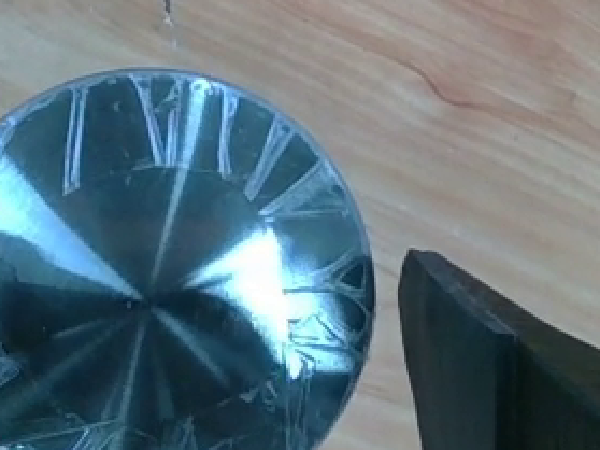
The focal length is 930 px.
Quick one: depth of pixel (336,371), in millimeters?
142 mm.
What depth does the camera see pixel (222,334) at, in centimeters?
13.4 cm.
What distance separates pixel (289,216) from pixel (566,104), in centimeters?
19.7 cm.
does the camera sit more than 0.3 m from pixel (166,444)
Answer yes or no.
No.
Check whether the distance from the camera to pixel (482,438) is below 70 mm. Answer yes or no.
No.
